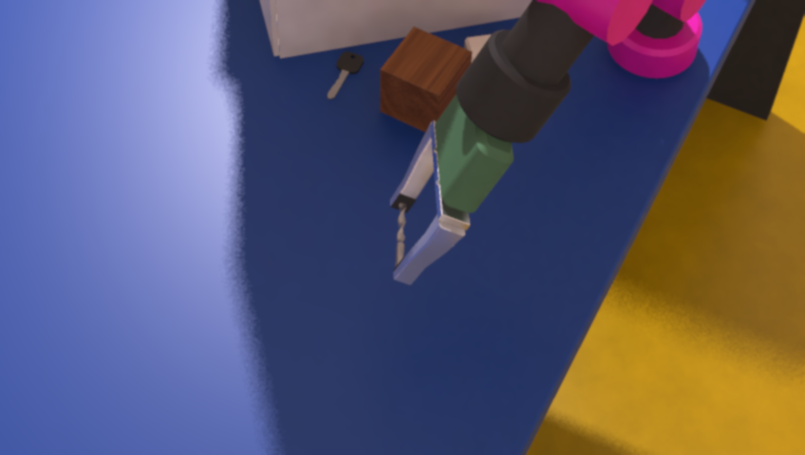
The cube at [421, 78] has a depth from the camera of 118 centimeters.
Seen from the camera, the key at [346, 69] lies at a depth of 125 centimeters.
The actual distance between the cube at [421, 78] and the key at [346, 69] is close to 10 centimeters.
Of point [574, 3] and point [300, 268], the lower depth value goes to point [574, 3].
